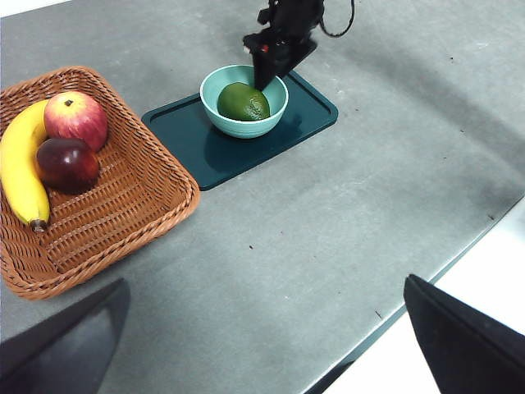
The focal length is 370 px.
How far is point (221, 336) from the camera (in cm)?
37.7
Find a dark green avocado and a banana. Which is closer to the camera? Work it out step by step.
Dark green avocado: pixel (243, 102), depth ≈ 50.2 cm
Banana: pixel (20, 171), depth ≈ 41.1 cm
Compare the depths: 41.1 < 50.2
Closer to the camera: banana
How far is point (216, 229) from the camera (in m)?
0.449
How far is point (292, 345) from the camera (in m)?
0.378
